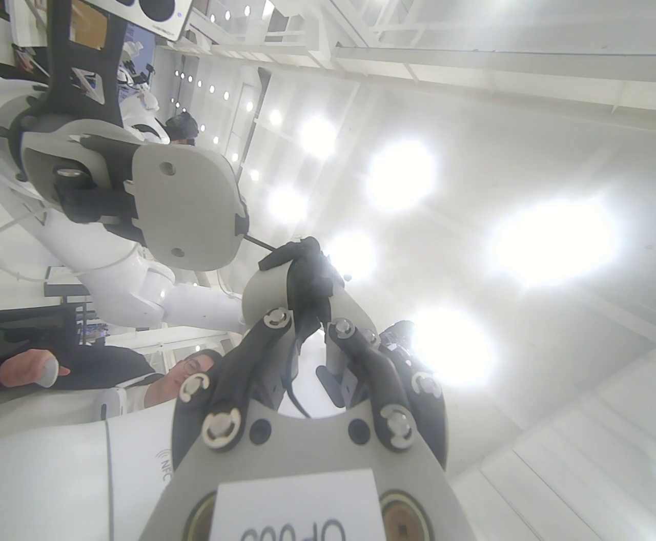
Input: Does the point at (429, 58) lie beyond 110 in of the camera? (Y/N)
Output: Y.
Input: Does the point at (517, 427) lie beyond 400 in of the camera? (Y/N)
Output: N.
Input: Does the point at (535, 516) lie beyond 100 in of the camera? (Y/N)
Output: Y.
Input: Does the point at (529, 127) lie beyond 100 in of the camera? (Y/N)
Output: Y.
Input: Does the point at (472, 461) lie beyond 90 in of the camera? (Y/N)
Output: Y.
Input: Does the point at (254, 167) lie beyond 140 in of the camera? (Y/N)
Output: Y.
